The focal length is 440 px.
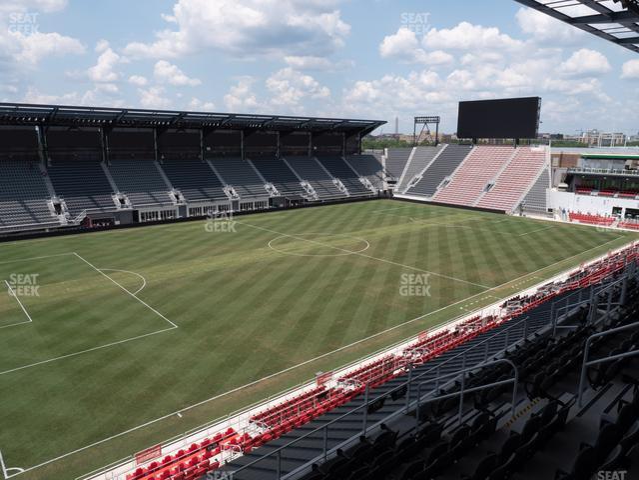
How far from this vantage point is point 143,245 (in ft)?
127

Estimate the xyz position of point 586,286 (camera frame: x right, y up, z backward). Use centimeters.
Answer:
(1418, -246, -2334)

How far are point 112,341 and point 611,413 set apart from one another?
62.0ft

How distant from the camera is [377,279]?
29.2 m

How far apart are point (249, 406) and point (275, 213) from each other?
42.6 m

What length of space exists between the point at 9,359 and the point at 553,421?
20033 millimetres

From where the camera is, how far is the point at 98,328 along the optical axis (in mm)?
21281

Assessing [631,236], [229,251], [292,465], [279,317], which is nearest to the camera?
[292,465]

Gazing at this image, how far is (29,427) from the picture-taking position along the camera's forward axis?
46.1 ft

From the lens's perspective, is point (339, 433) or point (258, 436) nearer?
point (339, 433)

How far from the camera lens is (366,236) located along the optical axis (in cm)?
4266

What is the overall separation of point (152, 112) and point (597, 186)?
59.8m

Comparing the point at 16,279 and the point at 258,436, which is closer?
the point at 258,436

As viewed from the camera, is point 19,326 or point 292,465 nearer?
point 292,465

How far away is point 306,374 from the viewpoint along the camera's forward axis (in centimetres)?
1758

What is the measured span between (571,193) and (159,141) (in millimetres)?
54947

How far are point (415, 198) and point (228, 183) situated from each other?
99.9ft

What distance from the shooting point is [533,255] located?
119 feet

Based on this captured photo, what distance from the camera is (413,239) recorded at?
4156 centimetres

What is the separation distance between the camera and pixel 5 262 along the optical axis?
32.9 metres

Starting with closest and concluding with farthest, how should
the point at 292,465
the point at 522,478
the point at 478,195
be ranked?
the point at 522,478, the point at 292,465, the point at 478,195

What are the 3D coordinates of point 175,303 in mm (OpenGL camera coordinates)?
(-8120, -3568, -24750)

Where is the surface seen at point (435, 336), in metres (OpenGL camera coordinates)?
(5.28, -4.37, -19.97)
